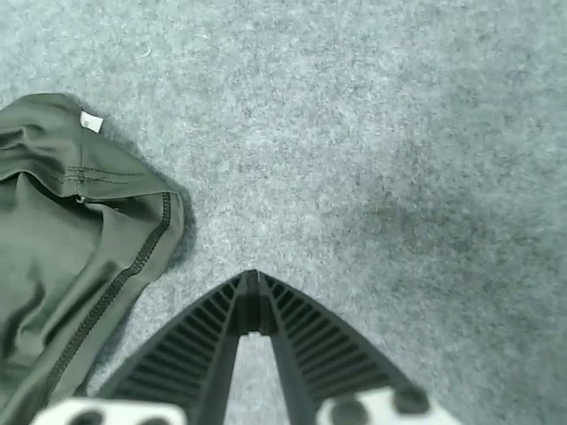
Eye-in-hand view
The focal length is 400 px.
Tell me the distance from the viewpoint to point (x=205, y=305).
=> 11.4 cm
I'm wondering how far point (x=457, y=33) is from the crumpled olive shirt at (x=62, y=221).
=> 26.2 cm
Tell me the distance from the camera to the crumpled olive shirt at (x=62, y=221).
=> 23.2 cm
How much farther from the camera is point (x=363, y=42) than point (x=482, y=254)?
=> 3.8 cm
